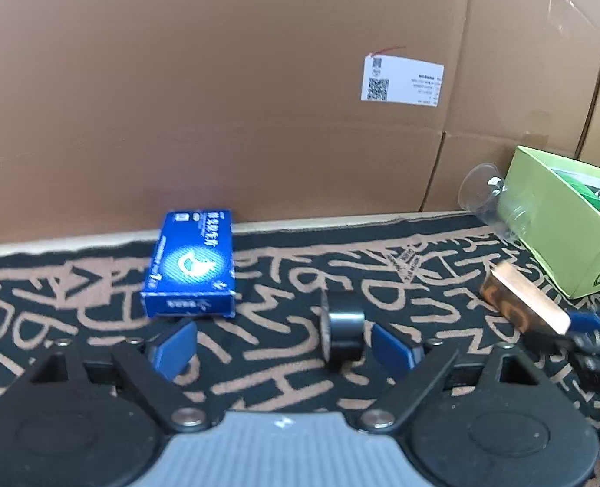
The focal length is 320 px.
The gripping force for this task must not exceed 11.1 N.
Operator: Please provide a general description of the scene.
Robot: Several small objects rest on a dark cloth printed with tan lettering, in front of a cardboard backdrop bearing a white label. A blue box and a black cylindrical object are near the middle, while a clear vessel, a tan block and a green box are towards the right. The jaws of a gripper with blue pads extend into the lower part of the view.
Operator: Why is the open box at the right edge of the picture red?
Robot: It is light green, not red.
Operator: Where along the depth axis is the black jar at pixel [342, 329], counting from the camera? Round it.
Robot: about 16 centimeters
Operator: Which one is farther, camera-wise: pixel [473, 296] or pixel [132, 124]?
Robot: pixel [473, 296]
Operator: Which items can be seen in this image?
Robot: In view are a blue box, a black cylindrical object, a clear glass-like vessel, a green box, a small tan block, a patterned cloth, cardboard with a white label, and a gripper.
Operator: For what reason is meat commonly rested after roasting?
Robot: Resting allows the juices to redistribute, so that the meat remains moist when it is carved.
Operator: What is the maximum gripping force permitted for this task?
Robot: 11.1 N
